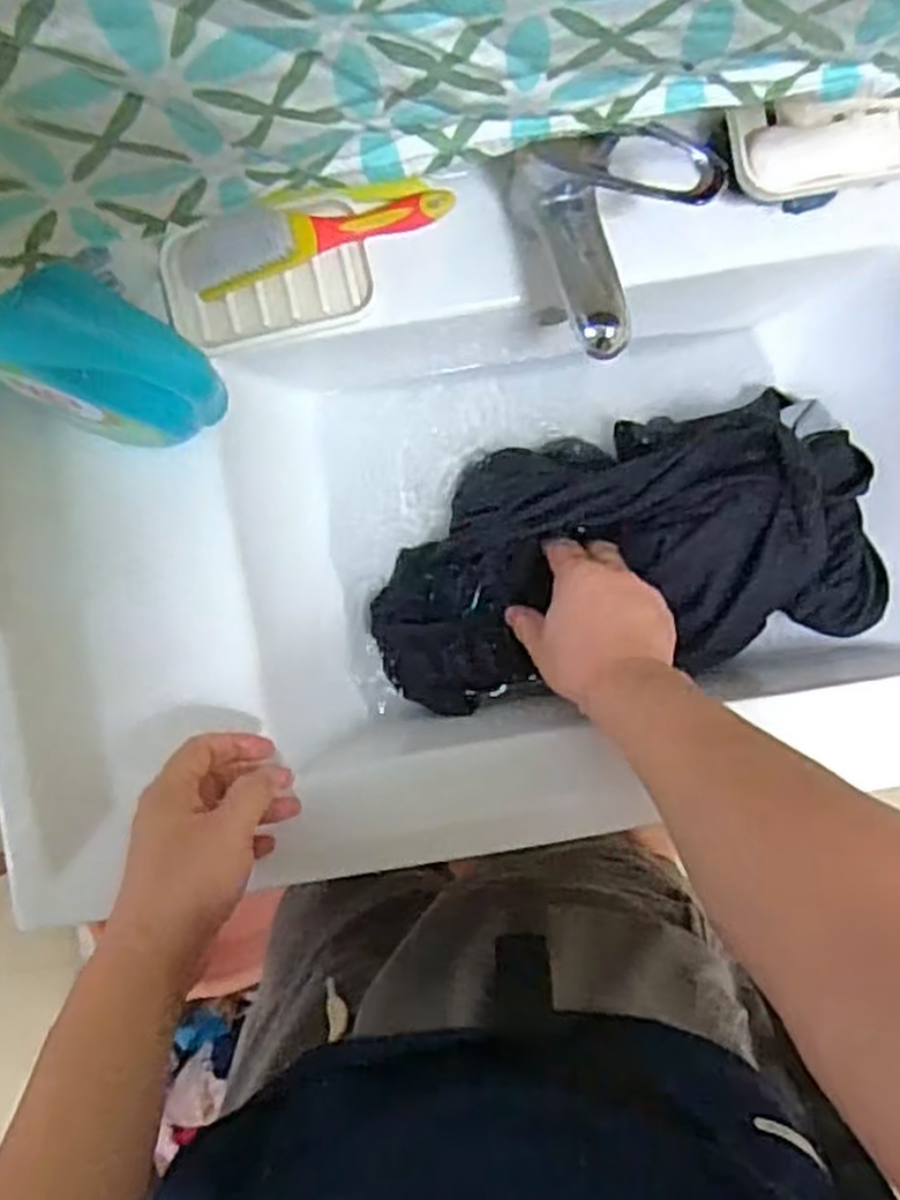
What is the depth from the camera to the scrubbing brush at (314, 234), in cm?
58.0
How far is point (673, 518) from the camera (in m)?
0.632
